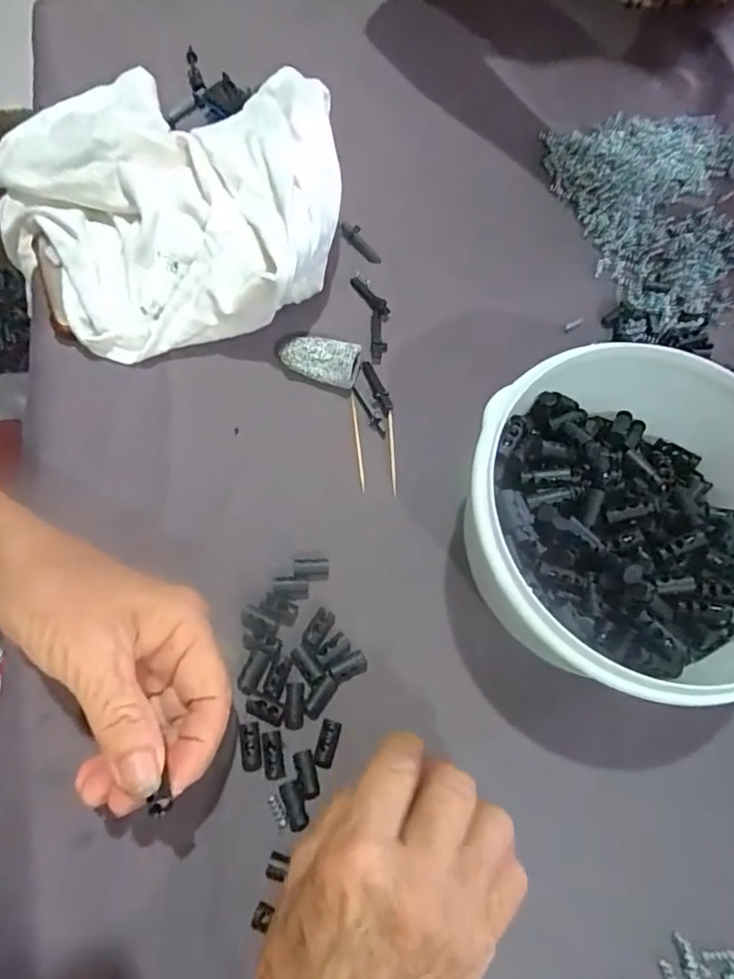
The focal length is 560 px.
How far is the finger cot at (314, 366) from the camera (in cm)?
33.7
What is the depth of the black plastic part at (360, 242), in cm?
38.0
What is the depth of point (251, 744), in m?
0.261
